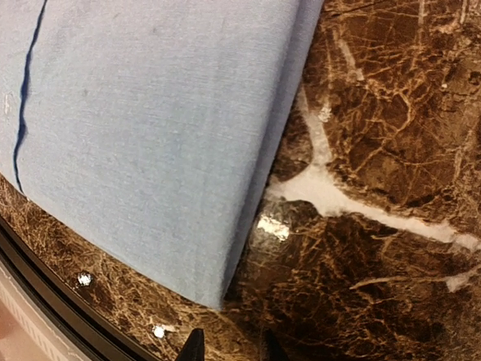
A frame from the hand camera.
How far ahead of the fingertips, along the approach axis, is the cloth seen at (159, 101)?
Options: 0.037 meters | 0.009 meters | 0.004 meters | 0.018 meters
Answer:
0.037 meters
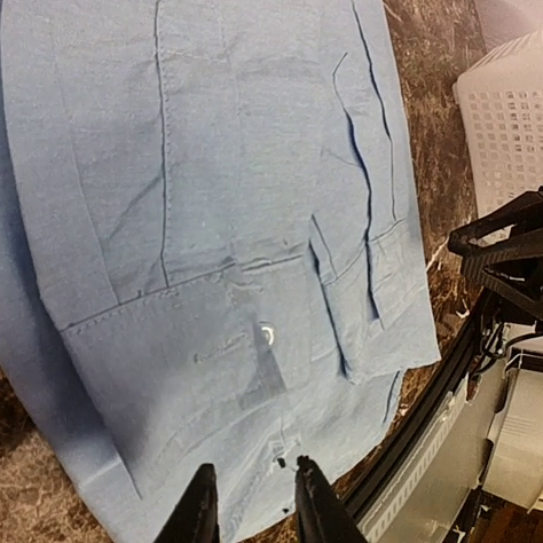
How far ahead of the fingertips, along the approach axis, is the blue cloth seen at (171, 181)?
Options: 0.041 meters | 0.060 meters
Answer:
0.060 meters
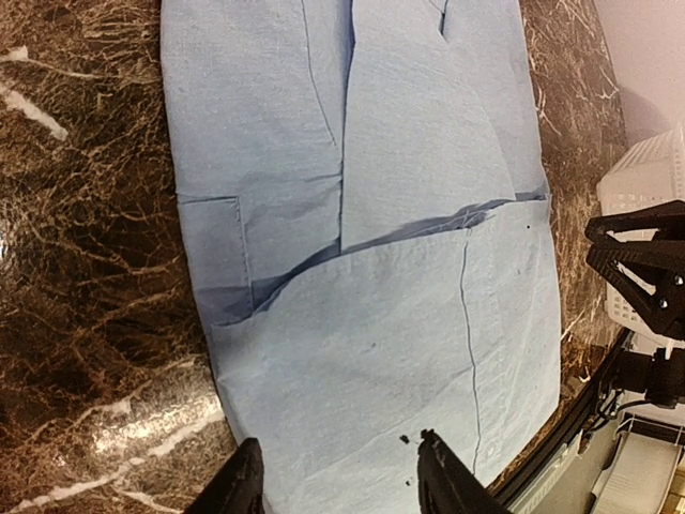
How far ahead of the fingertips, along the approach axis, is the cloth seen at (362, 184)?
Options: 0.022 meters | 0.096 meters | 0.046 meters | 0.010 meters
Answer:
0.096 meters
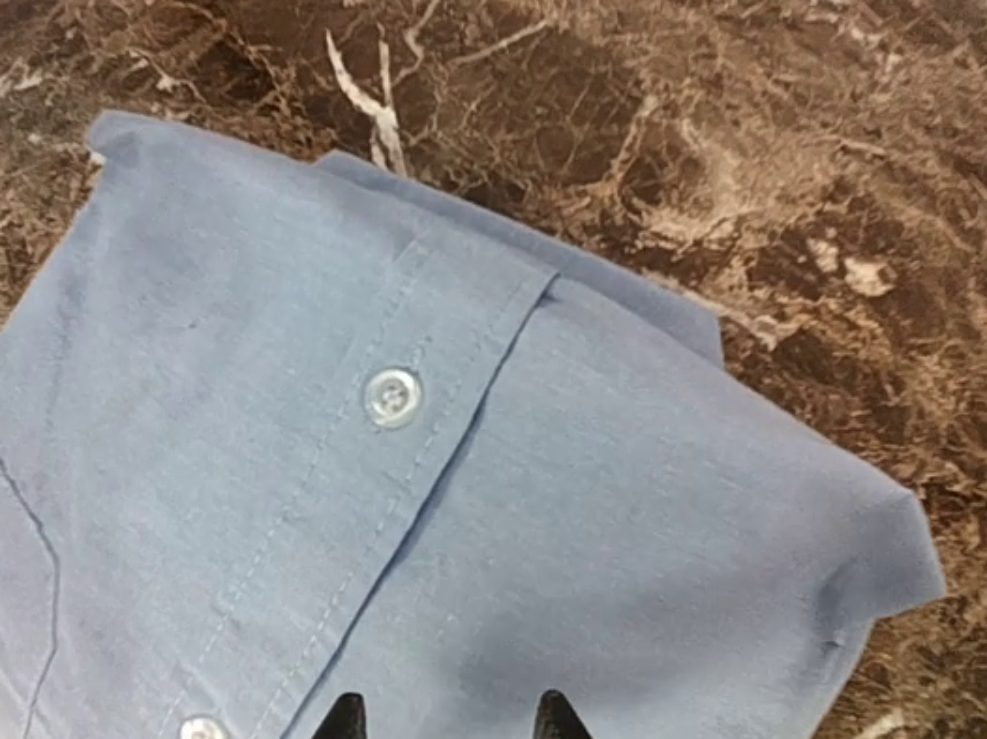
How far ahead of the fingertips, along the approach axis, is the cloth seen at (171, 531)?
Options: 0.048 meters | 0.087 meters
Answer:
0.048 meters
